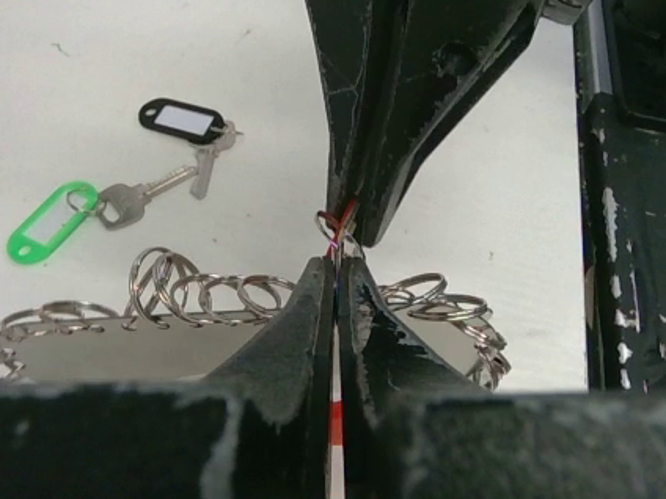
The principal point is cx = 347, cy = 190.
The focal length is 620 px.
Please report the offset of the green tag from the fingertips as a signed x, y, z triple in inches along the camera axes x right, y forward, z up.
[-5.1, 5.6, 0.5]
